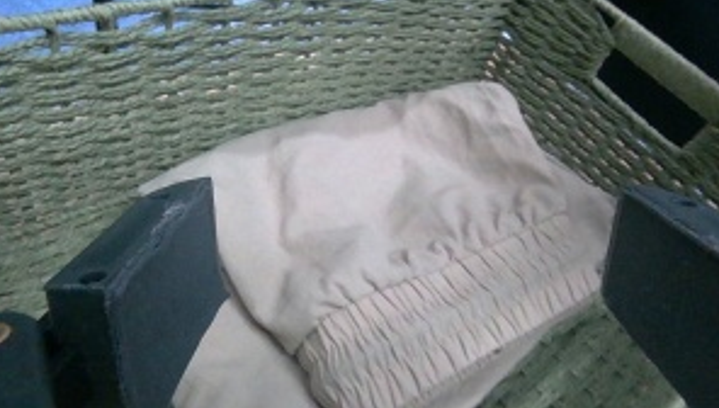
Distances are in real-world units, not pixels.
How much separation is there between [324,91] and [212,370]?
19.2 centimetres

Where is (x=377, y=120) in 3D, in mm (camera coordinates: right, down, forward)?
(13, -58, 364)

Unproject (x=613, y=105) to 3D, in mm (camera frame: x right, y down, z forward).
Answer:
(175, -68, 360)

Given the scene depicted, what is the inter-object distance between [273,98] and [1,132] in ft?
0.456

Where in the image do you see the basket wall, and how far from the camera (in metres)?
(214, 61), 0.273 metres

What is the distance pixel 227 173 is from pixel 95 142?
6.5cm

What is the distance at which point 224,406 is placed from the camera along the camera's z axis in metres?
0.204

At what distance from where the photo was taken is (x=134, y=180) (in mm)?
295

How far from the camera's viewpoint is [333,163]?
31.9 cm

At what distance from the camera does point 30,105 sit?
22.7 centimetres

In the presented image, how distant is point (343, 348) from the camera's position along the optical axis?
0.225 m

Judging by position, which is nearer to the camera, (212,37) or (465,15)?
(212,37)

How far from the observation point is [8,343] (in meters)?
0.062

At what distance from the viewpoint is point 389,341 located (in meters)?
0.231

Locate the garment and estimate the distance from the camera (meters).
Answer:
(397, 185), 0.328 meters

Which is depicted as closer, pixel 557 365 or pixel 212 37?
pixel 212 37

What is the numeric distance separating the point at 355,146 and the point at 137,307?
0.275m

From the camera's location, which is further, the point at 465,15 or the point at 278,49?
the point at 465,15

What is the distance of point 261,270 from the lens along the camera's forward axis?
25.0cm
